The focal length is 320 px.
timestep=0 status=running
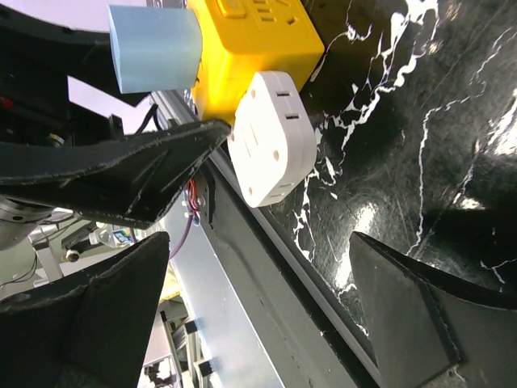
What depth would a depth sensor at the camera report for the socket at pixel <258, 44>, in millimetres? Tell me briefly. Its depth is about 152 millimetres.
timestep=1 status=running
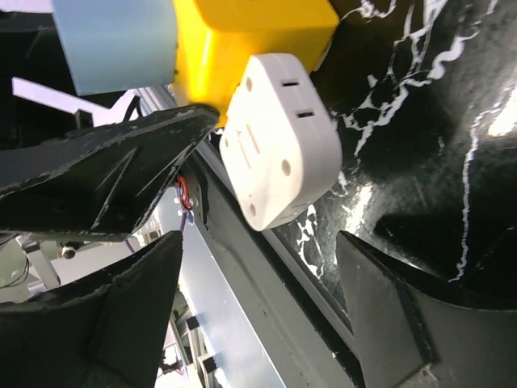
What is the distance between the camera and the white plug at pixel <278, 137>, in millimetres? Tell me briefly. About 107 millimetres.
